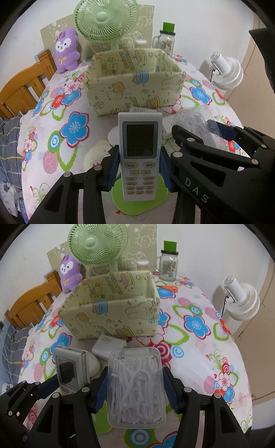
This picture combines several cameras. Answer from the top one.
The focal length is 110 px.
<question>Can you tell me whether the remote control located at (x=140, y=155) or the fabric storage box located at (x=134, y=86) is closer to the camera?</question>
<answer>It's the remote control.</answer>
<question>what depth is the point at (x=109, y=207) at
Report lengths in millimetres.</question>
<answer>About 129 mm from the camera.</answer>
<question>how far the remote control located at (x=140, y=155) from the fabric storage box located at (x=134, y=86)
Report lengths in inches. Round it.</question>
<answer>Roughly 5 in in a straight line.</answer>
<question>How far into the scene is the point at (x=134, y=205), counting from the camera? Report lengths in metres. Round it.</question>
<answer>0.13 m.</answer>
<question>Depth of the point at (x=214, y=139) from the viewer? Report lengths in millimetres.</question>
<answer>The camera is 120 mm from the point at (x=214, y=139).</answer>
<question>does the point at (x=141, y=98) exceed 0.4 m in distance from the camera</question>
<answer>no</answer>
